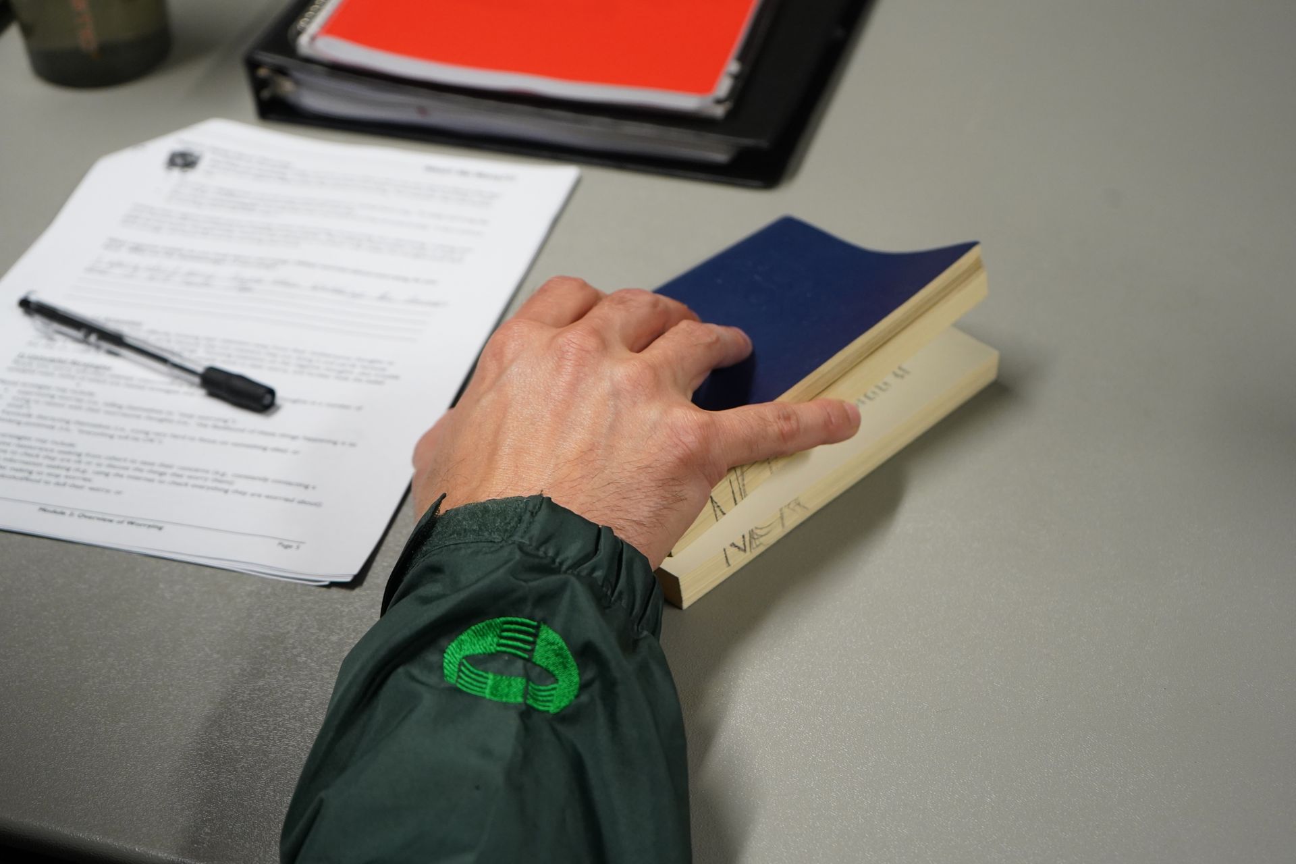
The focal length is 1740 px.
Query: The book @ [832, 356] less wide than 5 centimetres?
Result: No.
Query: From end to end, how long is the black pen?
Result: ~12.5 centimetres.
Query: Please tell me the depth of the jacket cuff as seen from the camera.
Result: ~63.3 centimetres.
